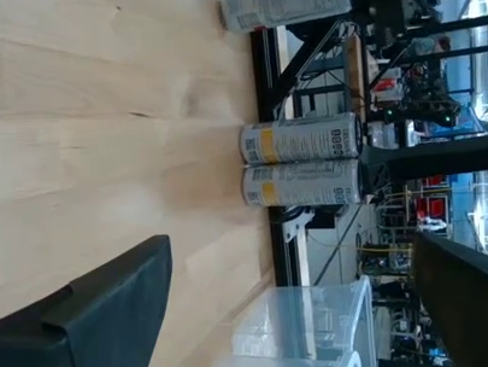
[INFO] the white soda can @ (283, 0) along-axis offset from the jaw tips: 433 millimetres.
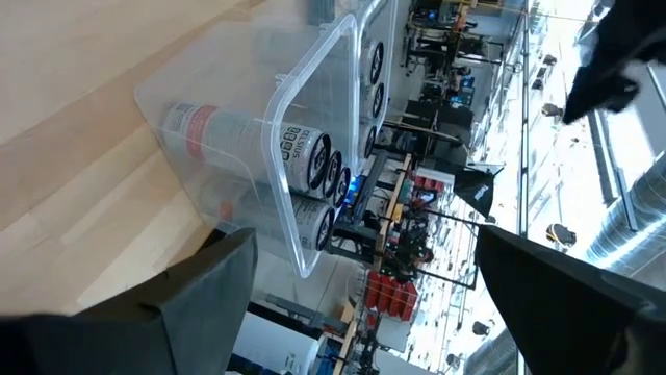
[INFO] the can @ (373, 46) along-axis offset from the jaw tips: 334 millimetres.
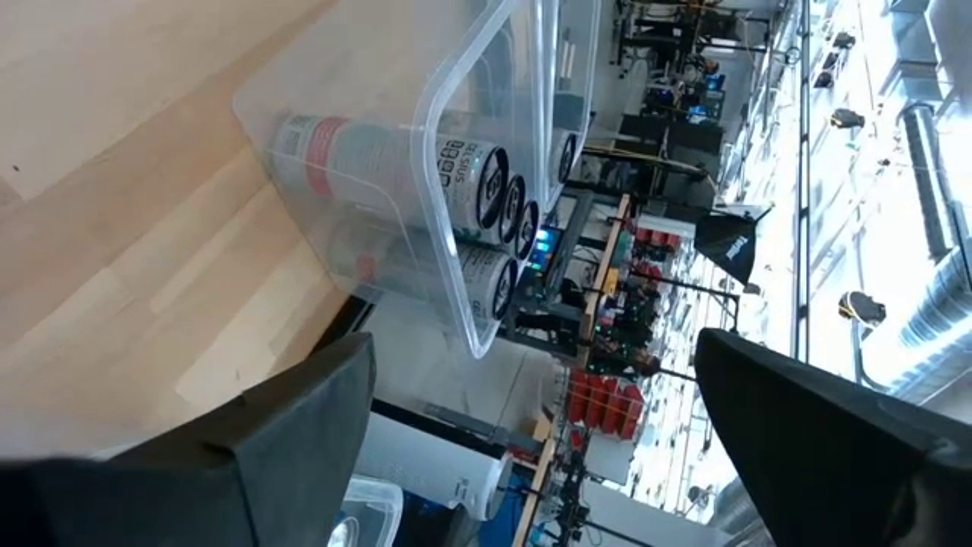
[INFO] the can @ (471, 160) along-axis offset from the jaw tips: 203 millimetres.
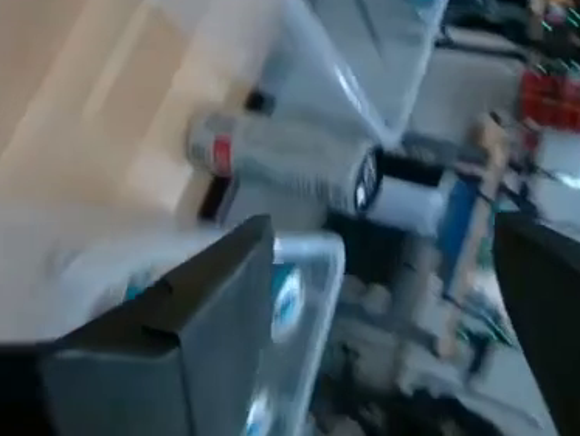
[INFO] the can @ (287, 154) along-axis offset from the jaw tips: 237 millimetres.
